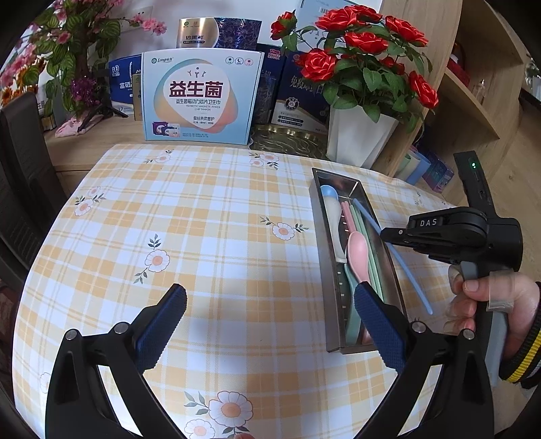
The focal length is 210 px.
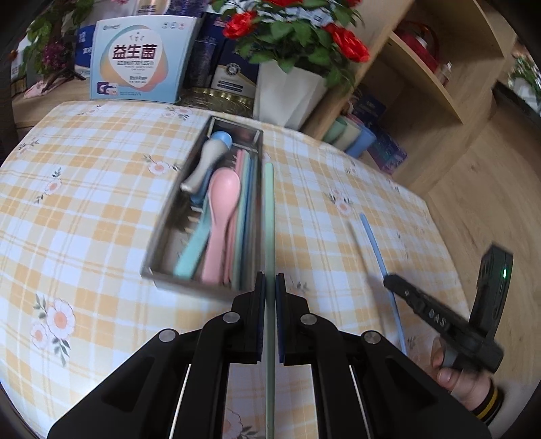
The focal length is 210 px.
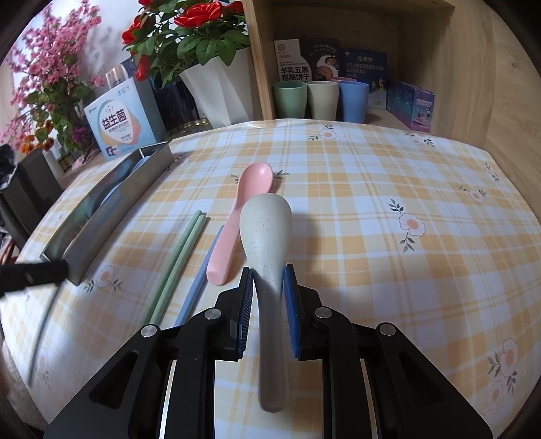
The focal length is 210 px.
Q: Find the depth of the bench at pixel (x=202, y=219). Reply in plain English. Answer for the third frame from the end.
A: The bench at pixel (x=202, y=219) appears at a camera distance of 270 millimetres.
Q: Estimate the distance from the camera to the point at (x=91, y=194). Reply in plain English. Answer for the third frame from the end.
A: The distance from the camera to the point at (x=91, y=194) is 253 millimetres.
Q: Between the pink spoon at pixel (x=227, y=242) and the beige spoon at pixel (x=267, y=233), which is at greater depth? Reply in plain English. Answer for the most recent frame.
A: Of the pink spoon at pixel (x=227, y=242) and the beige spoon at pixel (x=267, y=233), the one with the larger depth is the pink spoon.
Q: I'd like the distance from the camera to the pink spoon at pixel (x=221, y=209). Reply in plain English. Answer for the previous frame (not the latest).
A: Measured from the camera, the pink spoon at pixel (x=221, y=209) is 227 millimetres away.
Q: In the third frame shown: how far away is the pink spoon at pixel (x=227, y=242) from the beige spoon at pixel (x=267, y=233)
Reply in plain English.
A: The 3D distance between the beige spoon at pixel (x=267, y=233) and the pink spoon at pixel (x=227, y=242) comes to 49 millimetres.
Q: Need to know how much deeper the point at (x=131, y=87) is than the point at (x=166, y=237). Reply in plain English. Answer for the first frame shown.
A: The distance from the camera to the point at (x=131, y=87) exceeds that to the point at (x=166, y=237) by 199 millimetres.
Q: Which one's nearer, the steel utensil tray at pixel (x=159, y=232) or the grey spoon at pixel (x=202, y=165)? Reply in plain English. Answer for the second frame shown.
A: From the camera's viewpoint, the closer of the steel utensil tray at pixel (x=159, y=232) and the grey spoon at pixel (x=202, y=165) is the steel utensil tray.
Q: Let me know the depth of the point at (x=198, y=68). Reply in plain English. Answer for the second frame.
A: The range from the camera to the point at (x=198, y=68) is 451 millimetres.
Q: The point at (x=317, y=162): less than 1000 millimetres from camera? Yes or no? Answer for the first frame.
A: Yes.
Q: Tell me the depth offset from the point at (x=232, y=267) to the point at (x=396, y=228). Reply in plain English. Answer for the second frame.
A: Compared with the point at (x=232, y=267), the point at (x=396, y=228) is farther from the lens by 201 millimetres.
